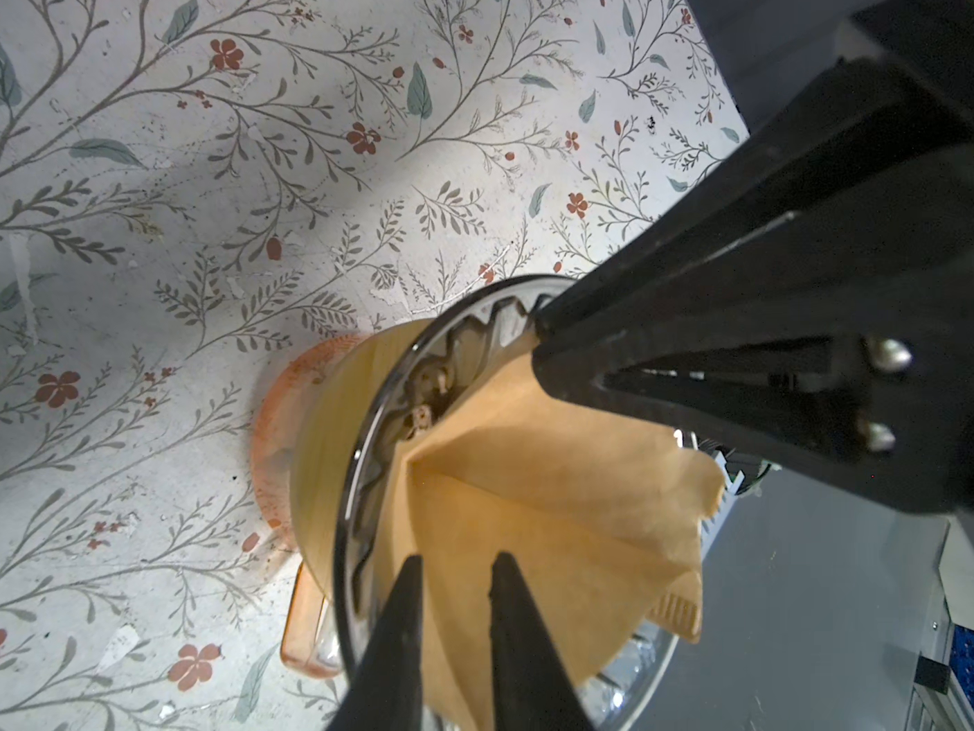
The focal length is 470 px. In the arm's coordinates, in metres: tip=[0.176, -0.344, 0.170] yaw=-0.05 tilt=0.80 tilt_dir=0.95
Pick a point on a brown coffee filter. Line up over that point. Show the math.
Brown coffee filter: pixel (583, 458)
Going straight down, the gripper lands at: (296, 481)
Gap right in the picture ~ 0.052 m
Gap up in the picture ~ 0.019 m
Picture right, in the arm's axes = (cos(yaw), sin(yaw)) = (cos(-0.05), sin(-0.05)) = (0.999, -0.050)
Picture up, in the arm's axes = (-sin(yaw), cos(yaw)) = (0.050, 0.999)
Move = gap right * picture right + gap up * picture up = 0.052 * (0.999, -0.050) + 0.019 * (0.050, 0.999) = (0.053, 0.016) m
Target = tip + move = (0.176, -0.344) + (0.053, 0.016) = (0.229, -0.328) m
Distance to move = sqrt(0.053**2 + 0.016**2) = 0.055 m
Already lined up (within 0.02 m)? 0.055 >= 0.02, so no
